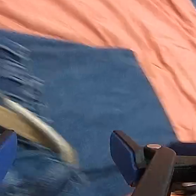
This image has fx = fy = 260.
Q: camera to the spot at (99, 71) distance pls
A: ~39.9 centimeters
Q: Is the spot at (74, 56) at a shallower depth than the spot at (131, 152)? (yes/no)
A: No
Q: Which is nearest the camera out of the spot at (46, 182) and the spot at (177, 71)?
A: The spot at (46, 182)
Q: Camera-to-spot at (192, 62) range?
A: ~65.0 centimeters
